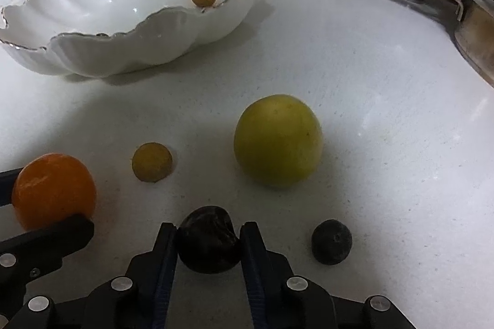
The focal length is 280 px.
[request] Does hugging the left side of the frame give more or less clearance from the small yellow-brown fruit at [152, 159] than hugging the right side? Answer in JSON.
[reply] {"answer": "less"}
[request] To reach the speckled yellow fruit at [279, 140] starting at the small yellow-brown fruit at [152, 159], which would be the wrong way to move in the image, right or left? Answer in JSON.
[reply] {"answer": "left"}
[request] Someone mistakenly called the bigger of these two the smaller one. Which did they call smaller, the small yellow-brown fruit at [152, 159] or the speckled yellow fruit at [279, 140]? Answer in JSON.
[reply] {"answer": "the speckled yellow fruit"}
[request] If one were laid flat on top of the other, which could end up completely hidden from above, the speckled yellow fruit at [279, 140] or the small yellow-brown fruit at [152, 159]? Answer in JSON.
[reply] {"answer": "the small yellow-brown fruit"}
